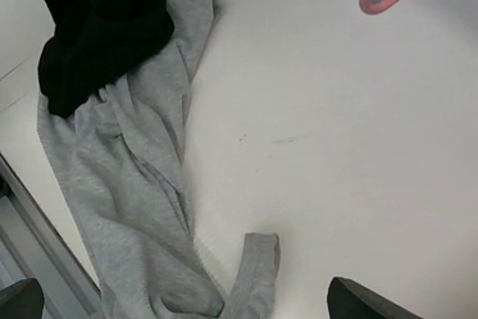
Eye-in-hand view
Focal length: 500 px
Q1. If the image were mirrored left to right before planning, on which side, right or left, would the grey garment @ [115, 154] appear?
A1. Right

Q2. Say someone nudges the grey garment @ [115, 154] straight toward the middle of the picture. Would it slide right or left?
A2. Right

